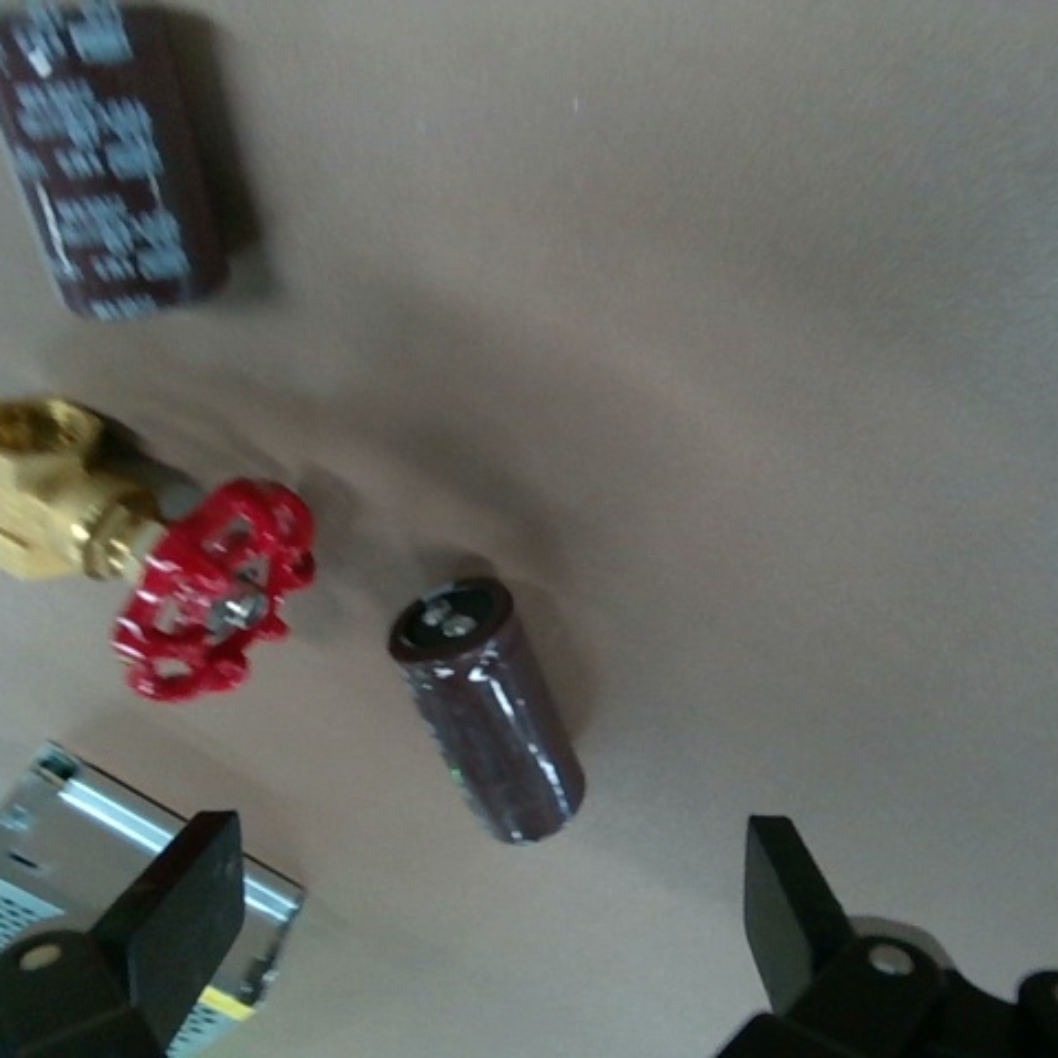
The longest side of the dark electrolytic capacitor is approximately 2.6 inches.
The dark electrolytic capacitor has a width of 1.1 inches.
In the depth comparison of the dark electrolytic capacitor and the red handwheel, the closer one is the red handwheel.
